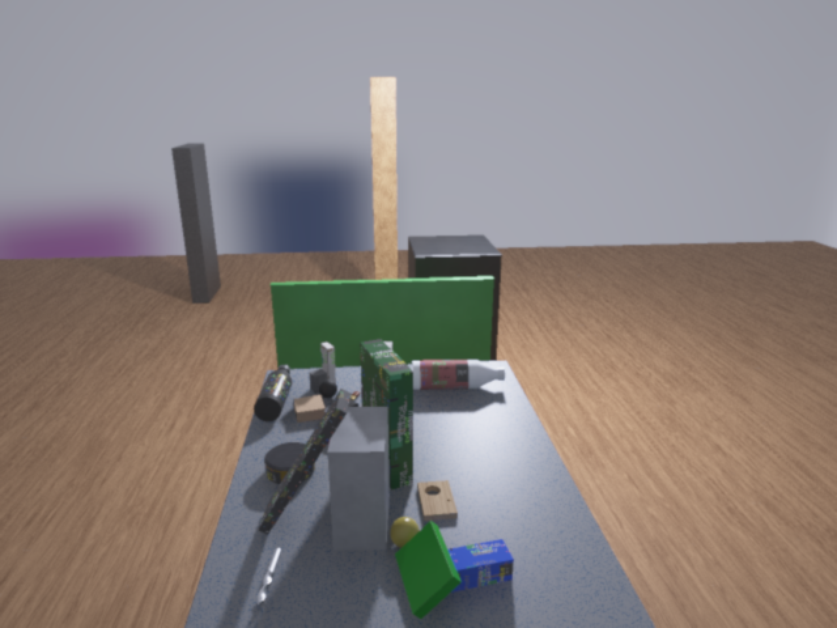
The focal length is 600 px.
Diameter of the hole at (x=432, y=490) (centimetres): 3 cm
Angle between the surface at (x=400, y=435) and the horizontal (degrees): 90 degrees
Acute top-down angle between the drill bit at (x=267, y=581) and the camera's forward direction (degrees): 2 degrees
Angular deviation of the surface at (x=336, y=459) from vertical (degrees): 0 degrees
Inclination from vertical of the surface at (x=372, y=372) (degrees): 0 degrees
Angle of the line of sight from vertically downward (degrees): 70 degrees
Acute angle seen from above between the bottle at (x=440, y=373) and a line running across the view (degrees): 2 degrees
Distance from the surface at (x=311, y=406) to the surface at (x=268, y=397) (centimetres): 9 cm
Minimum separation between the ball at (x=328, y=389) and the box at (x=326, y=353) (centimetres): 2 cm
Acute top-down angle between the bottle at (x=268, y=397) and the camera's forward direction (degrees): 1 degree
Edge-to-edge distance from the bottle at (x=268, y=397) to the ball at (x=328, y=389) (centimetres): 6 cm
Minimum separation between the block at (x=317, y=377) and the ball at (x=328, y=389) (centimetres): 1 cm
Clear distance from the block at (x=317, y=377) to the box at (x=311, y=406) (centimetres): 5 cm
